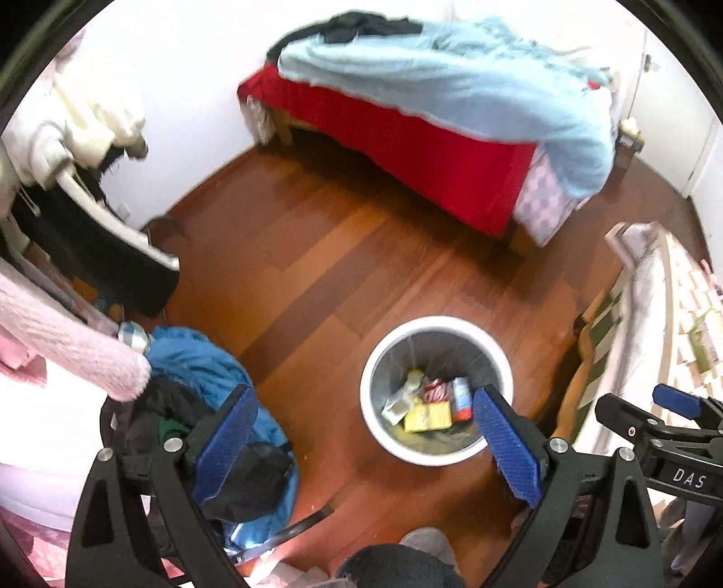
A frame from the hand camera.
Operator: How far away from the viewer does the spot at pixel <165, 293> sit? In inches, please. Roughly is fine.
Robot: 22 inches
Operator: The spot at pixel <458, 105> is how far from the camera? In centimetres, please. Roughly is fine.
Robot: 52 centimetres
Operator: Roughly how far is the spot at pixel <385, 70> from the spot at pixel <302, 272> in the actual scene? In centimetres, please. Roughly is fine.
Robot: 70 centimetres
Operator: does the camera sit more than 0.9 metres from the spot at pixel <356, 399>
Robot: no
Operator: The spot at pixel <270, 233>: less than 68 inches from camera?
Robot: yes
